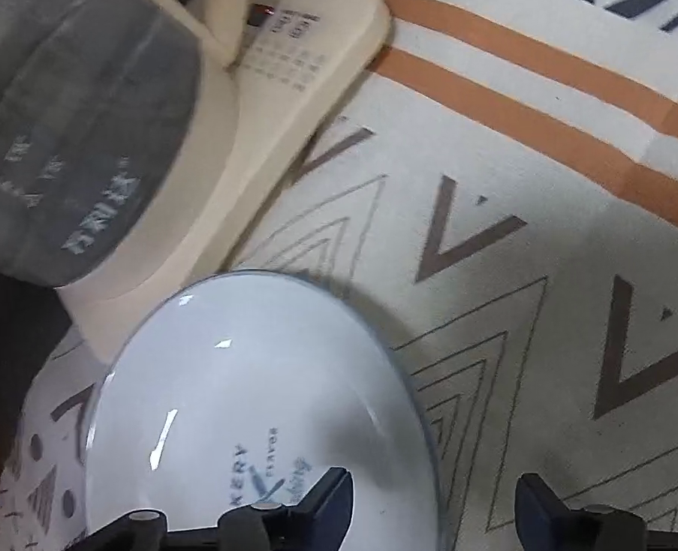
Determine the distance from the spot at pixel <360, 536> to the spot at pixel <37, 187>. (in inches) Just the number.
6.8
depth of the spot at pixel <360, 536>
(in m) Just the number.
0.181
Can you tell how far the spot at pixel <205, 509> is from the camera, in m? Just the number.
0.222
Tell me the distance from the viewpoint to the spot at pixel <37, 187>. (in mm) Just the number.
183
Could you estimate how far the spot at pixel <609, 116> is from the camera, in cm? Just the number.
18.6
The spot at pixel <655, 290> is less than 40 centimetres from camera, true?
Yes.
